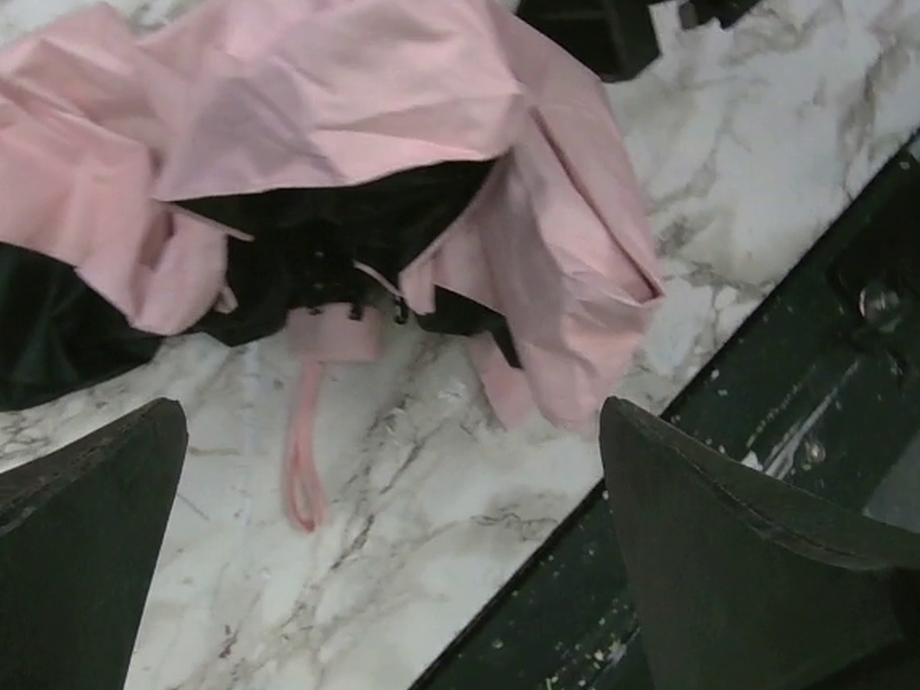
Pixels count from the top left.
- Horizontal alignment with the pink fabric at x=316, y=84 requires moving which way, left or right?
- Left, that's it.
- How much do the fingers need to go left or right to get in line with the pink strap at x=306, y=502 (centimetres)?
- About 4.7 cm to the left, I think.
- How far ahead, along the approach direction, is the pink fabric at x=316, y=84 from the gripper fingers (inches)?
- I'd say 1.3 in.
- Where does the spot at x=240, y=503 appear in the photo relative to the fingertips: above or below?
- The spot at x=240, y=503 appears below the fingertips in the photo.
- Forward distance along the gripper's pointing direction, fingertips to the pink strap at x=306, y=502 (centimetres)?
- 6.3 cm or so.
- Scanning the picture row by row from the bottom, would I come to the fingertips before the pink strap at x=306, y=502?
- No.
